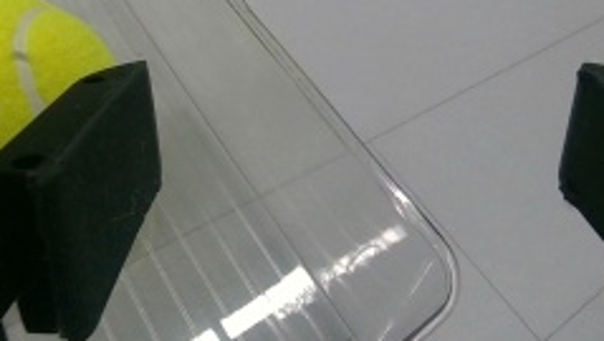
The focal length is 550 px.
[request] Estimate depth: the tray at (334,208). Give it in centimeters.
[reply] ~19.3 cm
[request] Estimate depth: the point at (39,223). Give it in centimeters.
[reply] ~7.3 cm
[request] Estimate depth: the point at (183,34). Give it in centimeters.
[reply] ~23.2 cm
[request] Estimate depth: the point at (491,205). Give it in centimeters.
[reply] ~20.0 cm
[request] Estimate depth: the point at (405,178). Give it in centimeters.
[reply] ~20.3 cm
